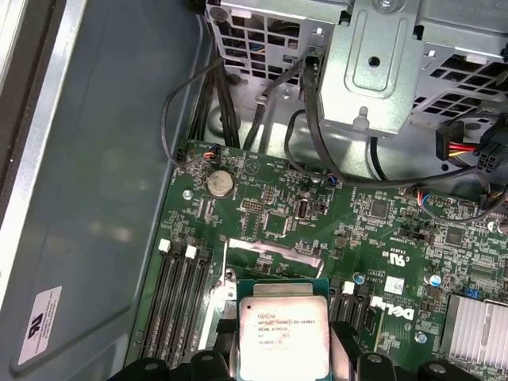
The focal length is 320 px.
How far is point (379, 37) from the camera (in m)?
0.16
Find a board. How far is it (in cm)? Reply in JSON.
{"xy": [343, 233], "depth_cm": 23.9}
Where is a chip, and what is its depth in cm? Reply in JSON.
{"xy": [379, 206], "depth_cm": 23.9}
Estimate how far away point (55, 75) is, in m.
0.10
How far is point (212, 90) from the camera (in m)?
0.27
